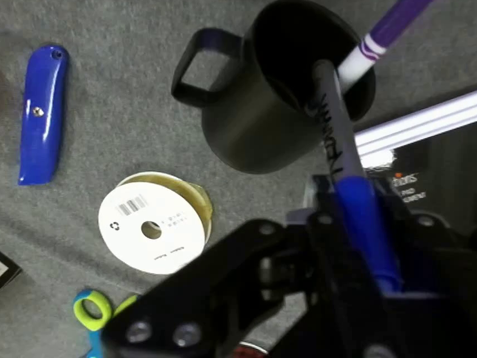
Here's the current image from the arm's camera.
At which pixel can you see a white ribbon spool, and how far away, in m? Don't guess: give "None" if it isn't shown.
column 153, row 227, 0.392 meters
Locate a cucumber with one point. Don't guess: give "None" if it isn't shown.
None
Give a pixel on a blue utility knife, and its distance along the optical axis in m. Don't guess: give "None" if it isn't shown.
column 41, row 117, 0.346 meters
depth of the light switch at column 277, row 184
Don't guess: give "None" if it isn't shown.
None
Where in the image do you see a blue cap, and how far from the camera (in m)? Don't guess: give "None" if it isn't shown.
column 361, row 213, 0.143 meters
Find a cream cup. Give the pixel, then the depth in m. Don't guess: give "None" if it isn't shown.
None
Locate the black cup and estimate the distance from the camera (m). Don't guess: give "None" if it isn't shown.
column 263, row 124, 0.216 meters
